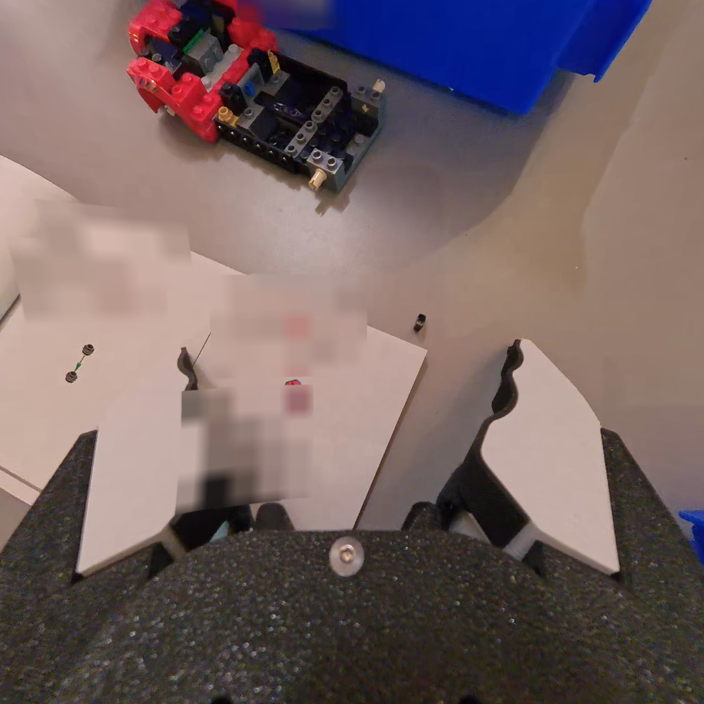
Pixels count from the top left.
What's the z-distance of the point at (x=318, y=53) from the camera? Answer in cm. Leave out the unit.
16.9

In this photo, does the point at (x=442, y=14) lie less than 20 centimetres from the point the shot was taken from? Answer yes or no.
Yes.

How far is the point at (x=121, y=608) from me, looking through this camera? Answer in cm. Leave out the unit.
4.7

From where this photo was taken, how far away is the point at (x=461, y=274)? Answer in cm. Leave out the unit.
14.1

